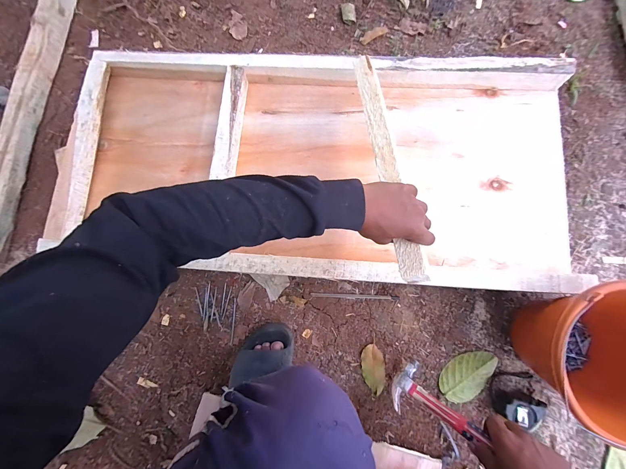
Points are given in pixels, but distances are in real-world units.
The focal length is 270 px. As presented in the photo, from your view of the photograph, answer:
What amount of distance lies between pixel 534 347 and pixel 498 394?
122 mm

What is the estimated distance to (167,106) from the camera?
0.660m

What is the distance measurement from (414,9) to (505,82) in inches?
13.57

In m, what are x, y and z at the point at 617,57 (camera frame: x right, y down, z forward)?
(0.812, -0.473, 0.715)

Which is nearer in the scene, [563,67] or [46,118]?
[563,67]

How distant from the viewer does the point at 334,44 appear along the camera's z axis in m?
0.726

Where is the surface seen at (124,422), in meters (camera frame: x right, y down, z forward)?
(-0.406, 0.406, 0.577)

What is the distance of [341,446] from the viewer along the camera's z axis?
18.2 cm

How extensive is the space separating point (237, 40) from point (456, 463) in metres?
1.119

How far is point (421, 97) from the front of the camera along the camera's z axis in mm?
646

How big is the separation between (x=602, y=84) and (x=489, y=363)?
784 millimetres

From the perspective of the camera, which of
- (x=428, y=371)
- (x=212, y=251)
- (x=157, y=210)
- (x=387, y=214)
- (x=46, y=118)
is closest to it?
(x=157, y=210)

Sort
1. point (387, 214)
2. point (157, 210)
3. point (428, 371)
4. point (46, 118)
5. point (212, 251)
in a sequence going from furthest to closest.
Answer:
point (46, 118) > point (428, 371) > point (387, 214) > point (212, 251) > point (157, 210)

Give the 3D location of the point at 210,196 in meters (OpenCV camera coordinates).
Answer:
(-0.105, -0.038, 0.274)

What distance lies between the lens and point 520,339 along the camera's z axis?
1.948 feet

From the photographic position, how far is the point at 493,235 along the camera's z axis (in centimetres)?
59.3

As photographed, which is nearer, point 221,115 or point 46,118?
point 221,115

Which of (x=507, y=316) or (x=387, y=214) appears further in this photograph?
(x=507, y=316)

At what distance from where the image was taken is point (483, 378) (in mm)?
569

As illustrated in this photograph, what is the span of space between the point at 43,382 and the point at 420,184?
0.648 metres

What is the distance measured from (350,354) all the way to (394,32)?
0.838m

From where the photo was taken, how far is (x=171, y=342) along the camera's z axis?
1.956 ft

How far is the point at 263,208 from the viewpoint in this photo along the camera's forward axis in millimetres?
287
